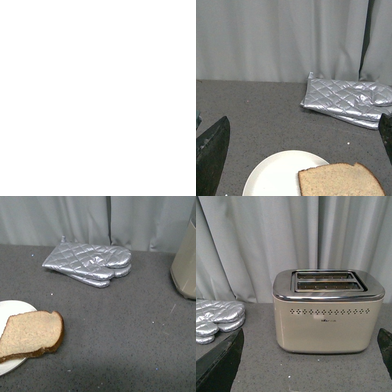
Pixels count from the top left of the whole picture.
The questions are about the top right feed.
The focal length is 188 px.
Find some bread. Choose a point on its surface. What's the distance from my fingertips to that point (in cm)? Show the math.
Where the fingertips would meet: pixel (303, 120), depth ≈ 10.2 cm
Bread: pixel (341, 181), depth ≈ 32.5 cm
Forward = object depth − fingertip depth = 32.5 − 10.2 = 22.3 cm
Right of the fingertips ≈ 9.0 cm
Down from the fingertips ≈ 14.8 cm
Distance = √(forward² + right² + down²) = √(22.3² + 9.0² + 14.8²) = 28.2 cm
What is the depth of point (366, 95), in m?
0.533
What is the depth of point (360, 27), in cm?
52.7
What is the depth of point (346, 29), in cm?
54.0
